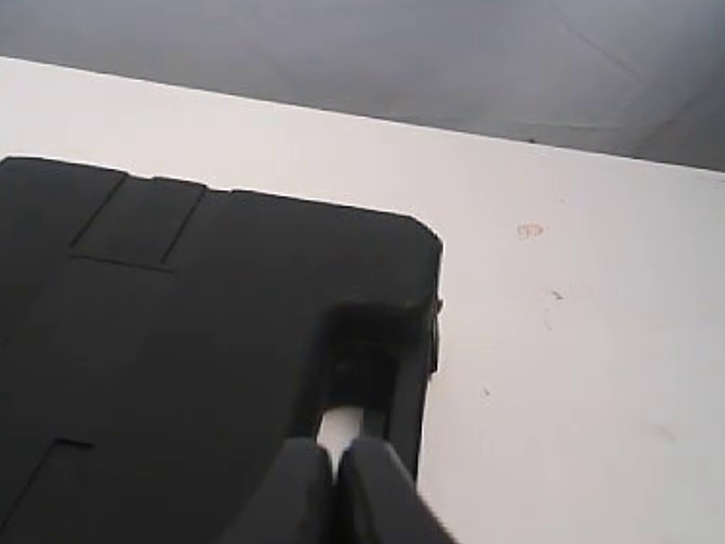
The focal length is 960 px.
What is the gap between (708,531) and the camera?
38.5 cm

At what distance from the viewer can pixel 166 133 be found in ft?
2.054

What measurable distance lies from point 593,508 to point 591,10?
2.056 feet

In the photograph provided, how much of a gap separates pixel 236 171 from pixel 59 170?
0.159 metres

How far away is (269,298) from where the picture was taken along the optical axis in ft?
1.228

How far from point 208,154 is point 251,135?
0.141 ft

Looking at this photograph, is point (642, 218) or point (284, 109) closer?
point (642, 218)

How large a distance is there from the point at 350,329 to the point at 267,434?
0.090m

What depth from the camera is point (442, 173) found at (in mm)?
623

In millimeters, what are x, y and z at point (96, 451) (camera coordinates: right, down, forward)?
(-82, 55, 290)

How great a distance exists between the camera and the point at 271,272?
0.390m

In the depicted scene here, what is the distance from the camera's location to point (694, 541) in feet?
1.242

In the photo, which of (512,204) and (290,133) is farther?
(290,133)

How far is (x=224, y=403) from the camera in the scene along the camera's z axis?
1.040 ft

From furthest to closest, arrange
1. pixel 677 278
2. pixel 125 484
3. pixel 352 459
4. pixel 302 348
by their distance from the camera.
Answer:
1. pixel 677 278
2. pixel 302 348
3. pixel 125 484
4. pixel 352 459

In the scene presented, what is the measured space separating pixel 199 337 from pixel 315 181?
0.262 m

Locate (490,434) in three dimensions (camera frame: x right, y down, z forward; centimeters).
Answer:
(5.5, 7.0, 41.5)

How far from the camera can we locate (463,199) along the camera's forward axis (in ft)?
1.963

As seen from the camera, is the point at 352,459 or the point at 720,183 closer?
the point at 352,459

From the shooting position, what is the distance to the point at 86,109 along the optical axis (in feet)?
2.099

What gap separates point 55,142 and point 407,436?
340 millimetres

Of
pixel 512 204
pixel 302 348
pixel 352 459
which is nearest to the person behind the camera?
pixel 352 459

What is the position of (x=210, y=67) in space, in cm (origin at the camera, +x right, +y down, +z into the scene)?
(-15.5, -20.9, 97.7)
